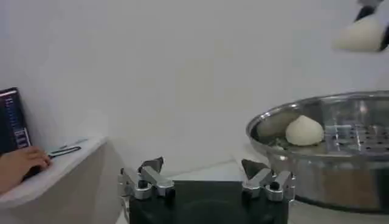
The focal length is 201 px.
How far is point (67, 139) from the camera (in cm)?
77.8
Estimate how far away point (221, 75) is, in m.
0.690
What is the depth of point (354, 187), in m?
0.219
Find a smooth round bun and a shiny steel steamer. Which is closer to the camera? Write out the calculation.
Smooth round bun: at (304, 130), depth ≈ 41.1 cm
Shiny steel steamer: at (303, 173), depth ≈ 25.0 cm
Comparison: 25.0 < 41.1
Closer to the camera: shiny steel steamer
